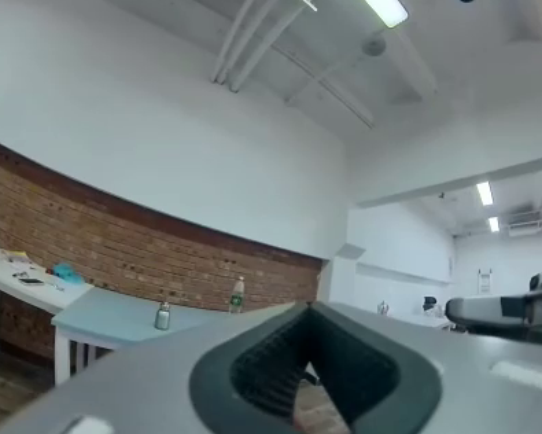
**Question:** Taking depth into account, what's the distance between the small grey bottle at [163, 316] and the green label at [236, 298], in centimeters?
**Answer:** about 70.1 centimeters

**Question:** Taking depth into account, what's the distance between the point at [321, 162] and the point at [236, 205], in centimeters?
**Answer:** about 117.4 centimeters

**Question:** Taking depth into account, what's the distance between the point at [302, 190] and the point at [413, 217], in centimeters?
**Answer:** about 271.9 centimeters

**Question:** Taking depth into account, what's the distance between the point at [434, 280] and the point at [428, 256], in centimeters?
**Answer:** about 76.9 centimeters

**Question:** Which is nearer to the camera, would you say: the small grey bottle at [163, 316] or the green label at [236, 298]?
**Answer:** the small grey bottle

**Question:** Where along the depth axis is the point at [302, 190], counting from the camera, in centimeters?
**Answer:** about 209.8 centimeters

